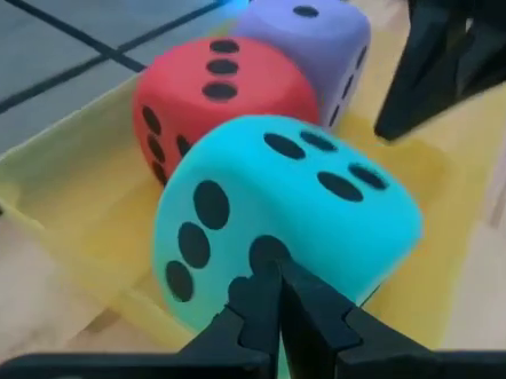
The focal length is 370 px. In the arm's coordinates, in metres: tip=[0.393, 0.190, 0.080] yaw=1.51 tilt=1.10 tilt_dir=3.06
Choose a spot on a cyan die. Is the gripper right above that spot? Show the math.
Cyan die: pixel (277, 195)
Spot straight below the gripper: (261, 376)
Error right in the picture ~ -0.003 m
Error up in the picture ~ 0.017 m
Picture right, in the arm's axes = (cos(yaw), sin(yaw)) = (cos(1.51), sin(1.51)) = (0.061, 0.998)
Picture up, in the arm's axes = (-sin(yaw), cos(yaw)) = (-0.998, 0.061)
Move = error right * picture right + error up * picture up = -0.003 * (0.061, 0.998) + 0.017 * (-0.998, 0.061) = (-0.017, -0.002) m
Goal = tip + move = (0.393, 0.190) + (-0.017, -0.002) = (0.376, 0.188) m
Length of the move = sqrt((-0.017)**2 + (-0.002)**2) = 0.017 m
Lined up (within 0.02 m)? 0.017 < 0.02, so yes
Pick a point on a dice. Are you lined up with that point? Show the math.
Dice: pixel (224, 78)
Spot straight below the gripper: (261, 376)
Error right in the picture ~ -0.023 m
Error up in the picture ~ 0.110 m
Picture right, in the arm's axes = (cos(yaw), sin(yaw)) = (cos(1.51), sin(1.51)) = (0.061, 0.998)
Picture up, in the arm's axes = (-sin(yaw), cos(yaw)) = (-0.998, 0.061)
Move = error right * picture right + error up * picture up = -0.023 * (0.061, 0.998) + 0.110 * (-0.998, 0.061) = (-0.111, -0.016) m
Goal = tip + move = (0.393, 0.190) + (-0.111, -0.016) = (0.282, 0.174) m
Length of the move = sqrt((-0.111)**2 + (-0.016)**2) = 0.112 m
Lined up (within 0.02 m)? 0.112 >= 0.02, so no
